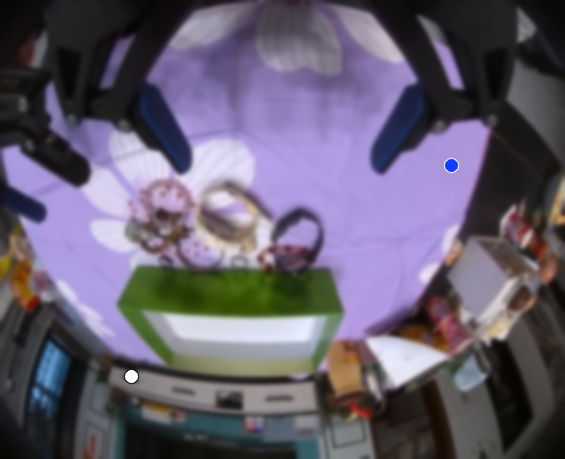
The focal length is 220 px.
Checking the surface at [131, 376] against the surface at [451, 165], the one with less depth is the surface at [451, 165].
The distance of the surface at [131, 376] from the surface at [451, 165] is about 251.1cm.
